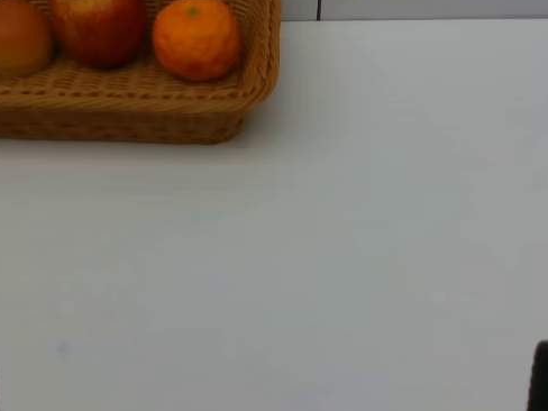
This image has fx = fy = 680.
Query: Which is nearer in depth, the red apple near x=97, y=17 or the point at x=453, y=15?
1: the red apple near x=97, y=17
2: the point at x=453, y=15
Result: 1
Query: Range to the tangerine near x=197, y=37?
1: 27.5 cm
2: 56.4 cm
3: 6.5 cm
4: 13.4 cm
Result: 2
Query: Need depth of the light tan basket near x=88, y=113 from the camera.
1: 51.9 cm
2: 79.0 cm
Result: 1
